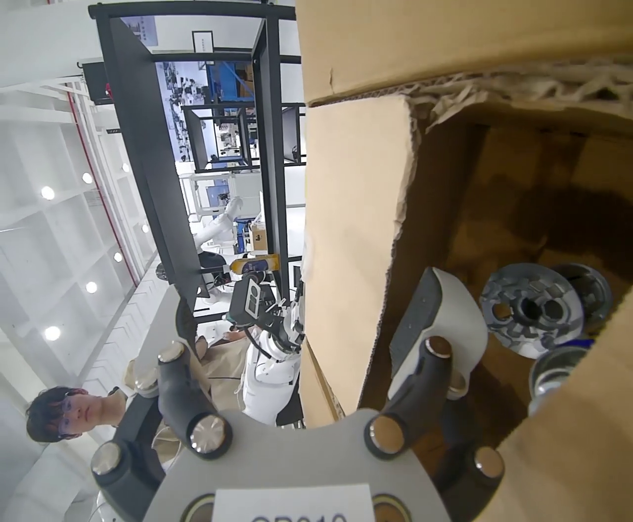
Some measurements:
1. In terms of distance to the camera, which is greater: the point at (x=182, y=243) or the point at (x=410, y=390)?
The point at (x=182, y=243).
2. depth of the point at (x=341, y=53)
Approx. 10.0 cm.
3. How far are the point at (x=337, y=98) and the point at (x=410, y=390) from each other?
Approx. 13.1 cm.
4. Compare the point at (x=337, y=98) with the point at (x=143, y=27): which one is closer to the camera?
The point at (x=337, y=98).
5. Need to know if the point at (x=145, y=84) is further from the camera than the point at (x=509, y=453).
Yes.
